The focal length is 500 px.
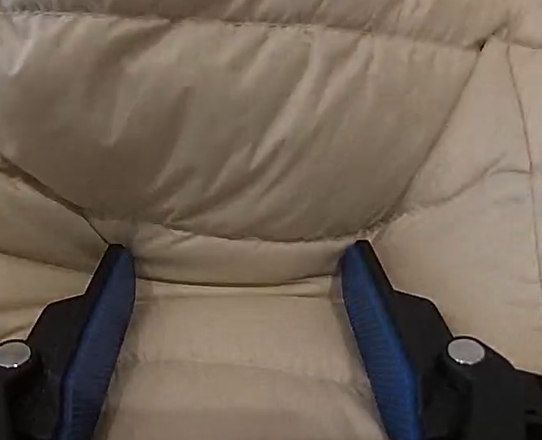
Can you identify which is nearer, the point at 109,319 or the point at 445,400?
the point at 445,400

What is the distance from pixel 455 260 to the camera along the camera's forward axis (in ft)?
0.368

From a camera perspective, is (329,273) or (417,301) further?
(329,273)

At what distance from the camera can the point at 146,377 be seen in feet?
0.314

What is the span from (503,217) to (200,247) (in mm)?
72

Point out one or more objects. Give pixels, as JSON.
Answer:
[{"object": "jacket", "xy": [242, 61]}]

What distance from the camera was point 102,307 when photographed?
91 millimetres

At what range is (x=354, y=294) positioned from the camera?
0.109 meters

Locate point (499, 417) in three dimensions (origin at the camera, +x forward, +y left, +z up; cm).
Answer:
(6.2, -3.2, -2.9)

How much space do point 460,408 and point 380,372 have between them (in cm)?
2.2

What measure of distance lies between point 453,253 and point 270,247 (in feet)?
0.143

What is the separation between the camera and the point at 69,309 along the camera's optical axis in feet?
0.288

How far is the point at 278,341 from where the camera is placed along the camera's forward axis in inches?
4.22

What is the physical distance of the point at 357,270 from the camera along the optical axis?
10.8 centimetres

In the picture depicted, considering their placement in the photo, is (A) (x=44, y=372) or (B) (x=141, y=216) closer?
(A) (x=44, y=372)

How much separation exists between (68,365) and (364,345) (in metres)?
0.058

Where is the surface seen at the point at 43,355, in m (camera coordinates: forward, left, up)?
(0.076, 0.038, -0.024)

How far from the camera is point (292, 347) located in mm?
106
